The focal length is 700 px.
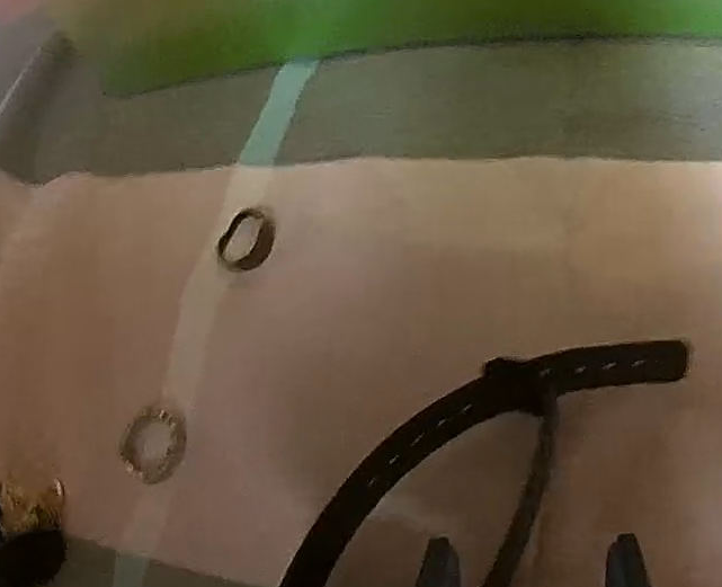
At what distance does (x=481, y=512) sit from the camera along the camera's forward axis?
151mm

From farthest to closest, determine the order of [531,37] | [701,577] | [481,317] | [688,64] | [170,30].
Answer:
[170,30] > [531,37] > [688,64] > [481,317] > [701,577]

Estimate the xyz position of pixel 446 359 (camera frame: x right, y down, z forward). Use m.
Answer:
(0.022, 0.017, 0.175)

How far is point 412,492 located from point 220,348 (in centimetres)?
7.5

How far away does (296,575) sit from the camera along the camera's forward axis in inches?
6.26

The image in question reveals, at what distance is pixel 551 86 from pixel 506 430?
0.116 metres

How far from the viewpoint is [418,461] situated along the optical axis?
16.3 cm

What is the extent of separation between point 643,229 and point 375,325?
0.077m

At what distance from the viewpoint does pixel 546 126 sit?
204 mm

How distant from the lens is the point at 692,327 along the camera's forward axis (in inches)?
6.13

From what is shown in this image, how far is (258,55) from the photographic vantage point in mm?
262

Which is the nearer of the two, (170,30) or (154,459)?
(154,459)

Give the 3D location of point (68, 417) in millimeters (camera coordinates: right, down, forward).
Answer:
(-98, 37, 212)

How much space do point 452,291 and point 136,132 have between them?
0.543 ft

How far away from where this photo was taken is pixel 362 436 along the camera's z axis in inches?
6.77

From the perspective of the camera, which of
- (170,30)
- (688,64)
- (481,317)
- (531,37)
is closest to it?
(481,317)

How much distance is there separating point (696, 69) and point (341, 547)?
18.0 cm

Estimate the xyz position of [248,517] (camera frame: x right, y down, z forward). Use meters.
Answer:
(-0.031, 0.056, 0.172)

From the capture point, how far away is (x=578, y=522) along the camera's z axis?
14.2 cm

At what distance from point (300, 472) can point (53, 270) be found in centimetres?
14.2

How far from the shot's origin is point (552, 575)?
138 millimetres

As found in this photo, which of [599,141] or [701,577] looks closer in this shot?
[701,577]
